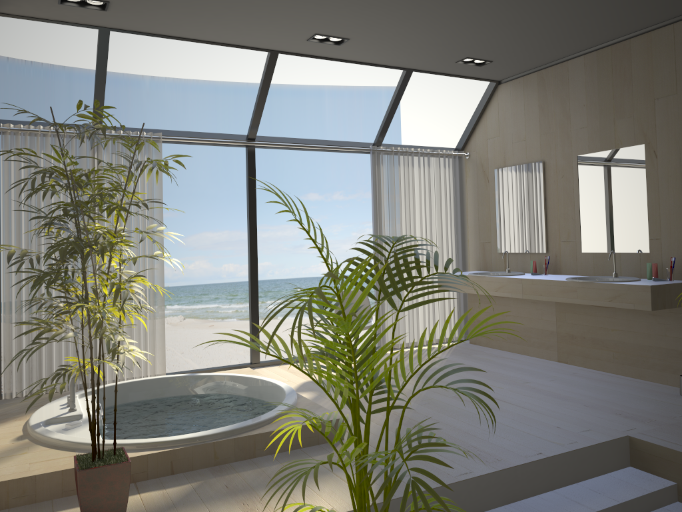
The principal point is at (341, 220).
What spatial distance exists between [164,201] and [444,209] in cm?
1044

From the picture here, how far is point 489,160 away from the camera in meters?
6.27

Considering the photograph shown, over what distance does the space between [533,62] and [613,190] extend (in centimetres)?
142

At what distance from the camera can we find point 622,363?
15.5 feet

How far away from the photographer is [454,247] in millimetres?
6426

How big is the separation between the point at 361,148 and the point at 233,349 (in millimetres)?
10987

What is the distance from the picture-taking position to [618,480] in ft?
10.3

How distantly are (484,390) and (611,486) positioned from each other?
138 centimetres

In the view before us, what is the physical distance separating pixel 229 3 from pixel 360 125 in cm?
1286

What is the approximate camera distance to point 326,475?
113 inches

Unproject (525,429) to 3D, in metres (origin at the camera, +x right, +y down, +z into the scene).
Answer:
(1.09, 1.23, 3.49)

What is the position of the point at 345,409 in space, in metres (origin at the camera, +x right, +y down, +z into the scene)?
(0.03, 1.28, 4.01)

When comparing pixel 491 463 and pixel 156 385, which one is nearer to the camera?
pixel 491 463

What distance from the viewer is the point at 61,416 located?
3.47 metres

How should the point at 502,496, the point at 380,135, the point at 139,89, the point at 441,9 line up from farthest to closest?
the point at 139,89 > the point at 380,135 > the point at 441,9 > the point at 502,496

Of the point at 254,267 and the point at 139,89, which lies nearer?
the point at 254,267

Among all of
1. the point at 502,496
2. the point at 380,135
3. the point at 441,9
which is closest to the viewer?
the point at 502,496

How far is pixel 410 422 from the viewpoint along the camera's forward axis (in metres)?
3.68

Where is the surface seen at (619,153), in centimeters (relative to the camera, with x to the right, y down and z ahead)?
(231, -55, 489)

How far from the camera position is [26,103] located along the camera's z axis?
13592mm

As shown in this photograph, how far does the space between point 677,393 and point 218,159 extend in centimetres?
1316

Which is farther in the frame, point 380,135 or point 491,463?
point 380,135

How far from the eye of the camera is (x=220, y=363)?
50.9 feet
